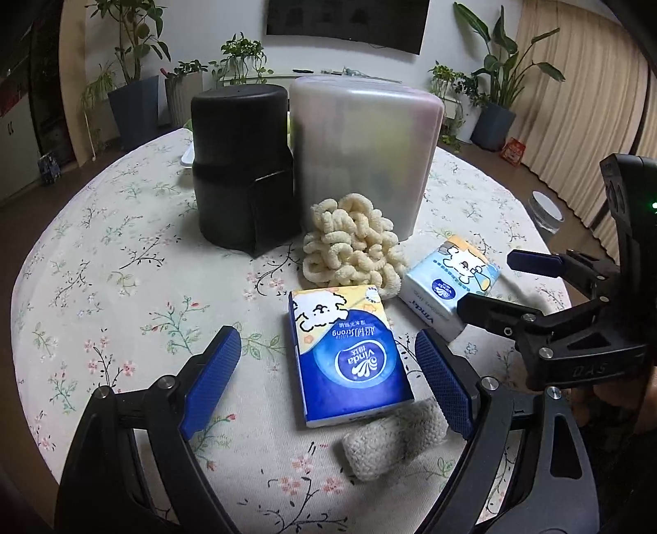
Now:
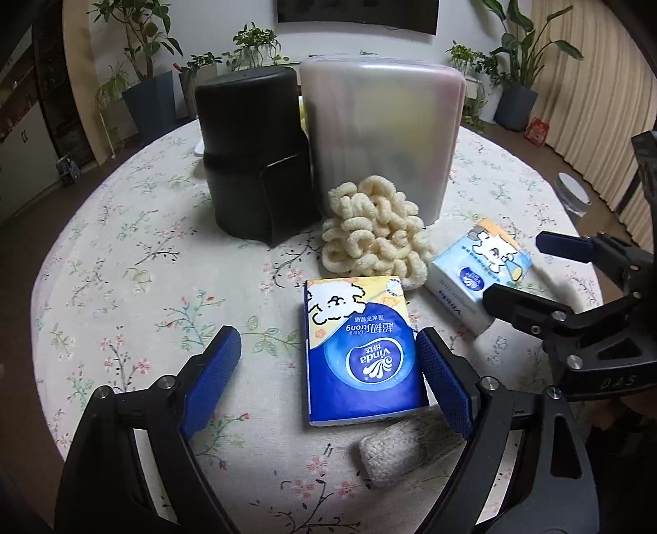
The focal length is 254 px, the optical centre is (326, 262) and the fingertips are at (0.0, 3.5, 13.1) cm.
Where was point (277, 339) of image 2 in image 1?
[260, 344]
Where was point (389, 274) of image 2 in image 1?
[366, 283]
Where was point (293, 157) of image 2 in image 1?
[280, 173]
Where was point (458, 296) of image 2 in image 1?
[431, 305]
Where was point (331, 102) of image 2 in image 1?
[317, 122]
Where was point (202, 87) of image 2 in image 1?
[198, 99]
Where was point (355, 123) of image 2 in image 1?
[339, 143]
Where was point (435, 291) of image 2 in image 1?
[408, 301]
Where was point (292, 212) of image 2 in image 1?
[275, 225]
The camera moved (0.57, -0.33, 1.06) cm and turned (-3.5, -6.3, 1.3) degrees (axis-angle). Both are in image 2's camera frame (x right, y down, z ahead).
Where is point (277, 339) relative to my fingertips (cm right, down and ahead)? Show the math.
Same point in image 1: (260, 344)
Lens distortion: too large to triangulate
Estimated depth ≈ 13.6 cm
Right of the camera ≈ -2.7 cm
Down from the camera ≈ 4.3 cm
From the fingertips = (right, down, depth) − fingertips = (-2.7, 4.3, 13.6) − (0.0, 3.5, 13.1) = (-2.7, 0.8, 0.5) cm
Would closing now pinch that exact spot? maybe
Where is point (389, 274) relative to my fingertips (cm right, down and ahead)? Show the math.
Same point in image 1: (366, 283)
Lens distortion: small
Corrected for the turn = (366, 283) rotated by (3.5, 6.3, -1.3) degrees = (395, 266)
Shift in y = 266 − 274 = -8 px, too small to triangulate
Estimated depth ≈ 14.1 cm
Right of the camera = (x − centre x) × depth ÷ focal length = (389 − 326) × 14.1 ÷ 254 = 3.5 cm
Down from the camera = (y − centre y) × depth ÷ focal length = (274 − 262) × 14.1 ÷ 254 = 0.7 cm
From the fingertips = (right, down, depth) − fingertips = (3.5, 0.7, 14.1) − (0.0, 3.5, 13.1) = (3.5, -2.8, 1.0) cm
Would closing now pinch that exact spot? no
